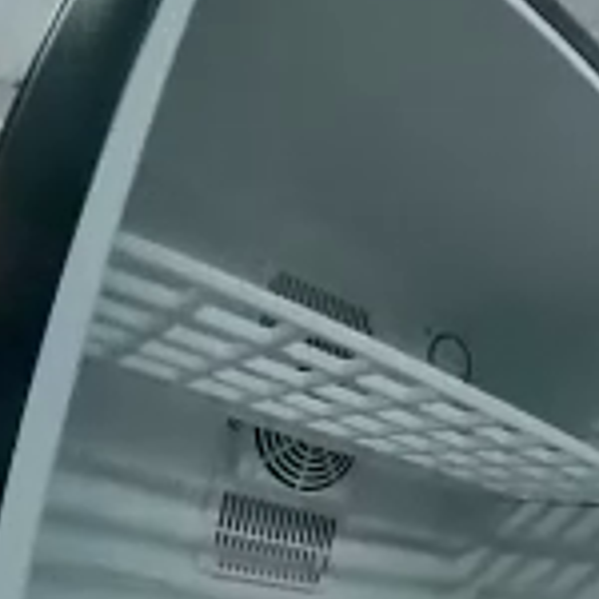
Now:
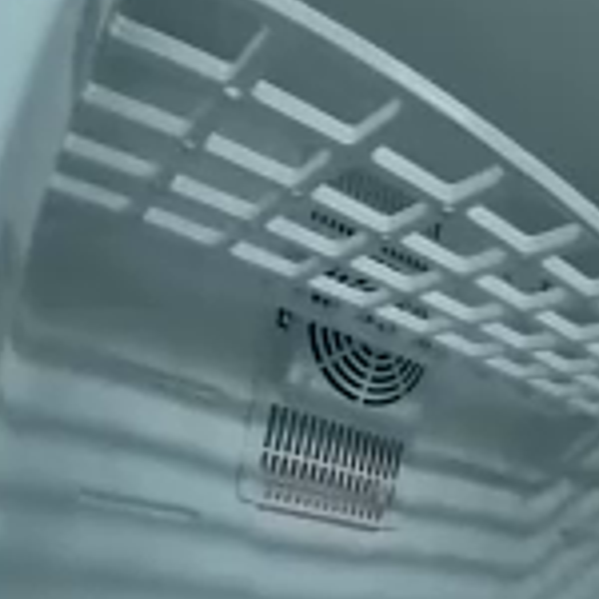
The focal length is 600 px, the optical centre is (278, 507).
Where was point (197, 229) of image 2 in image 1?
[164, 369]
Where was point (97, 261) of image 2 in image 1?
[84, 384]
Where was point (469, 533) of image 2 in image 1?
[395, 592]
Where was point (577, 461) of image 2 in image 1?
[490, 530]
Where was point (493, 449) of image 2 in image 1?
[414, 521]
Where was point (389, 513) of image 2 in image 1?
[324, 577]
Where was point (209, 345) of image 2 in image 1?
[174, 448]
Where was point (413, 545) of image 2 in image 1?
out of view
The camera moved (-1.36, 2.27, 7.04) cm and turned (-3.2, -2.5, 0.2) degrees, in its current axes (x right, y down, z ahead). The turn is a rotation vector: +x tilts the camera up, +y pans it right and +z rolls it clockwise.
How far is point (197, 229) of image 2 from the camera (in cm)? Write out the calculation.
In image 1: (164, 369)
Lens distortion: too large to triangulate
Estimated depth: about 20.9 cm
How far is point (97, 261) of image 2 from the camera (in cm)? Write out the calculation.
In image 1: (84, 384)
Lens distortion: too large to triangulate
Estimated depth: about 24.5 cm
